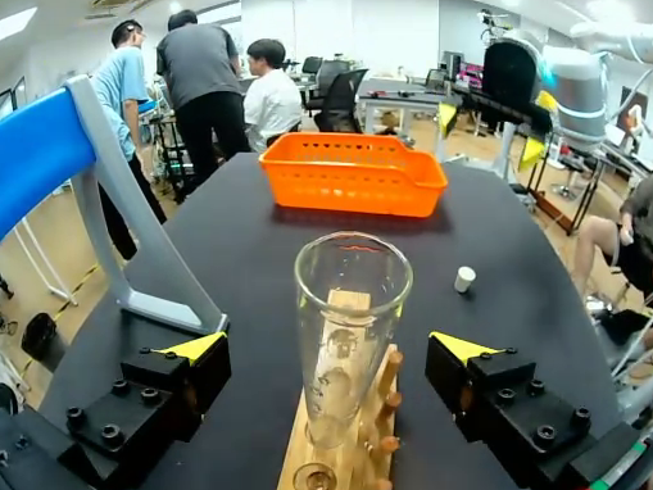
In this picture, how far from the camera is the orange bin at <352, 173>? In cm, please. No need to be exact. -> 38 centimeters
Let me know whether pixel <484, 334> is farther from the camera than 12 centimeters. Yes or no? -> Yes
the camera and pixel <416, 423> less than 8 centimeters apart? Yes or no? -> No
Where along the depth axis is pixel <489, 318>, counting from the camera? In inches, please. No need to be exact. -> 11 inches
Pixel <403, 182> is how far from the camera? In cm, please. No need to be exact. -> 38 centimeters
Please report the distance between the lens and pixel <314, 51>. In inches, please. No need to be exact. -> 160 inches
